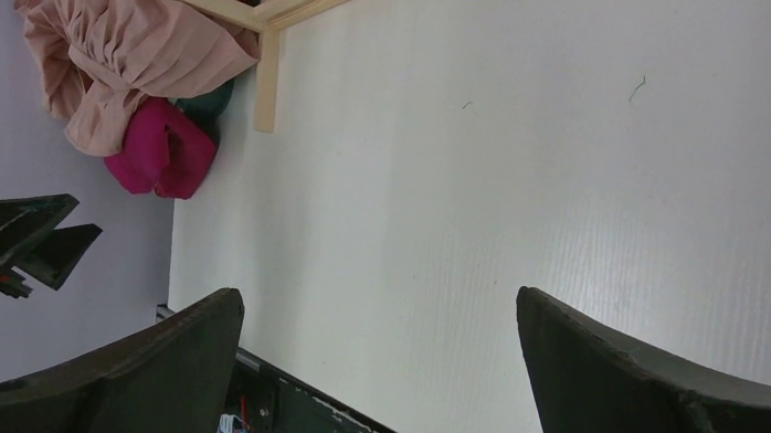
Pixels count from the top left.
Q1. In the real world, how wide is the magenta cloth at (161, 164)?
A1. 5.2 inches

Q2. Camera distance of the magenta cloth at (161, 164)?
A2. 24.3 inches

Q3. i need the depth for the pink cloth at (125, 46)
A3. 21.1 inches

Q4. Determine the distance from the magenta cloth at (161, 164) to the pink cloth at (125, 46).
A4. 5.7 inches

